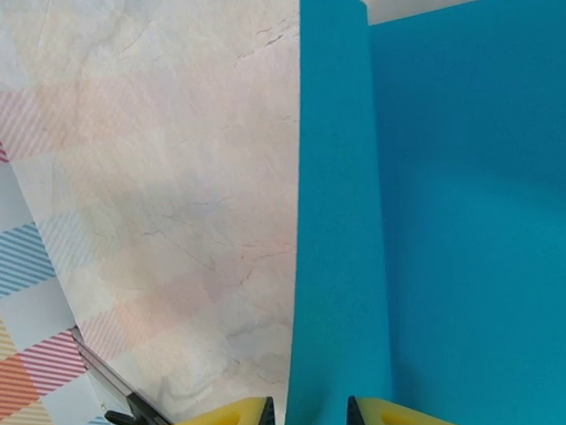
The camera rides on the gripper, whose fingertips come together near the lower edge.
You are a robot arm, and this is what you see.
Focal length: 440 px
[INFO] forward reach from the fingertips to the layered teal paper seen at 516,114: 49 millimeters
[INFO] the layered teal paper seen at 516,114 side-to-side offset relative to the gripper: Right: 53 millimeters
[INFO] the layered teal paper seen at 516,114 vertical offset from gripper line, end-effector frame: Up: 55 millimeters
